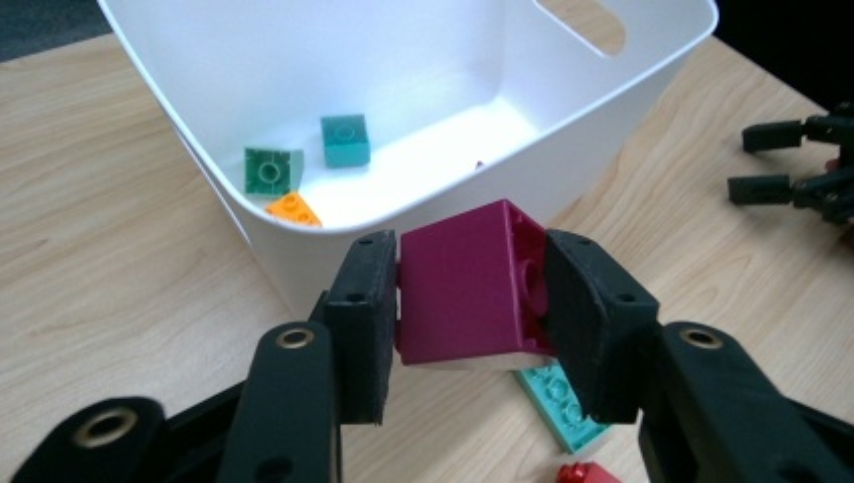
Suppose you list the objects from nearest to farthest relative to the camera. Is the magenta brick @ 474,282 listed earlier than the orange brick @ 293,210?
yes
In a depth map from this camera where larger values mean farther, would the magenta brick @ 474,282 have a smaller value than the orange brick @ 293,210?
yes
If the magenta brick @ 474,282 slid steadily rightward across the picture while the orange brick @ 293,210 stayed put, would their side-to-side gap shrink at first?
no
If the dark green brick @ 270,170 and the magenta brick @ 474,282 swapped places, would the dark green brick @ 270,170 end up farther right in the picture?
yes
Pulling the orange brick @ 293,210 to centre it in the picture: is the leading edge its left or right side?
right
